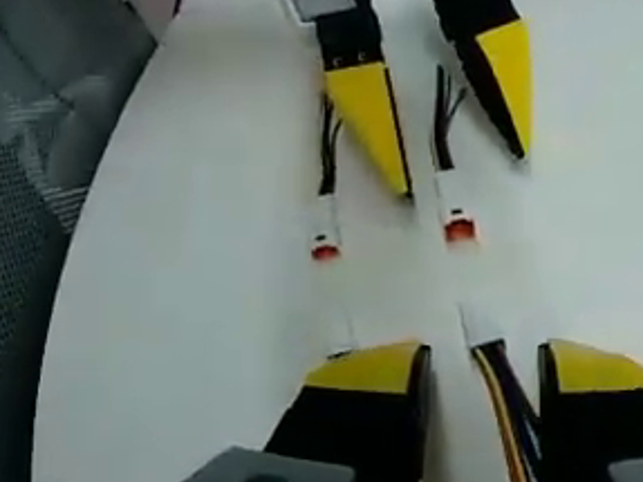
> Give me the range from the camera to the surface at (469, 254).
15.5 centimeters or so.
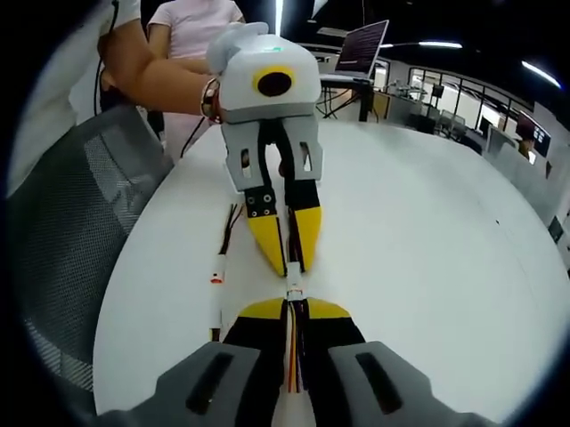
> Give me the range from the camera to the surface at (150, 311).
11.2 centimeters or so.
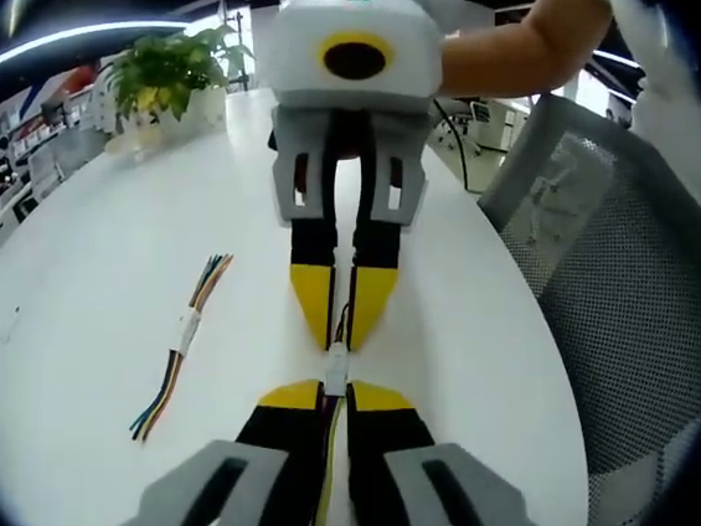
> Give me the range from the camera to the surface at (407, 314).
17.0 centimeters or so.
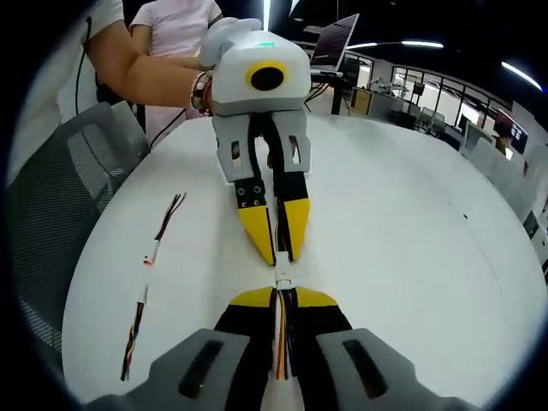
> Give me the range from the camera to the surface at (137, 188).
21.6 centimeters or so.
